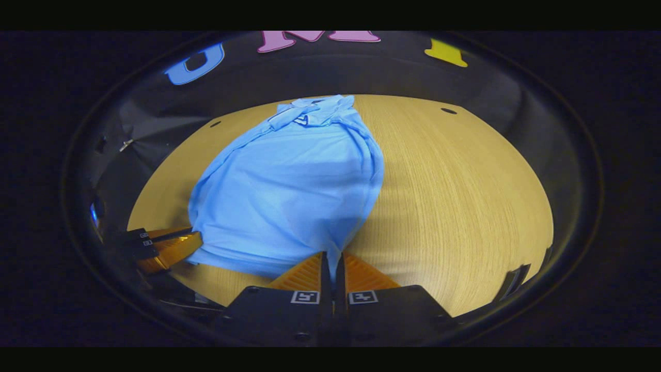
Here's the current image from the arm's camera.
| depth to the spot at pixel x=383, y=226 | 17.4 cm |
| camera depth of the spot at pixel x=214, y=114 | 63.0 cm |
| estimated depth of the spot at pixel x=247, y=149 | 33.2 cm |
